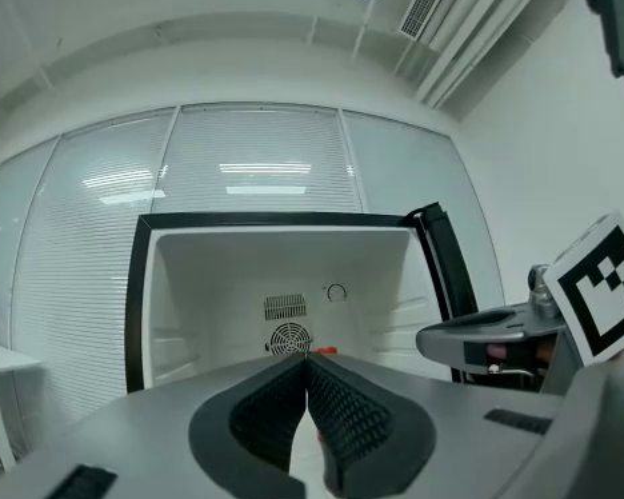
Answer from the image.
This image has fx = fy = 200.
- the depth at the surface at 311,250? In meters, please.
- 0.296m
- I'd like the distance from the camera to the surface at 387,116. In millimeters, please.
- 1312mm
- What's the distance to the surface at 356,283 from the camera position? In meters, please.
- 0.455m
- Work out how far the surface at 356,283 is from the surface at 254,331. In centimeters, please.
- 24.7cm
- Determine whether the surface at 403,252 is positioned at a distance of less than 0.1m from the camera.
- no
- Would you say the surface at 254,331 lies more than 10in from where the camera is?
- yes
